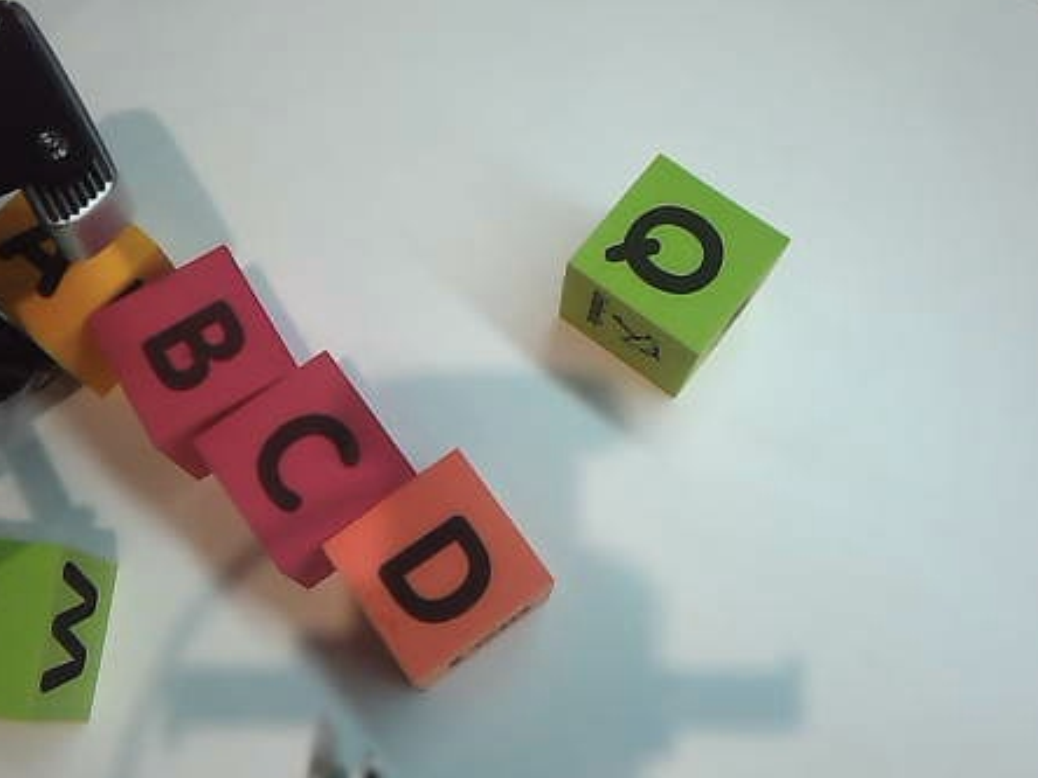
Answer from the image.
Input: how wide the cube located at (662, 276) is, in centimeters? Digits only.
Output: 5.2
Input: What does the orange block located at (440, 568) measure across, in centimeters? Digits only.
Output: 5.1
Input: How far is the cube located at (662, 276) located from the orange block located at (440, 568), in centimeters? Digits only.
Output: 11.6
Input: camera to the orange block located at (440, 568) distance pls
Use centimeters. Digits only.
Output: 31.4
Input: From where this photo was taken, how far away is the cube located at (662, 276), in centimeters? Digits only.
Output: 33.9
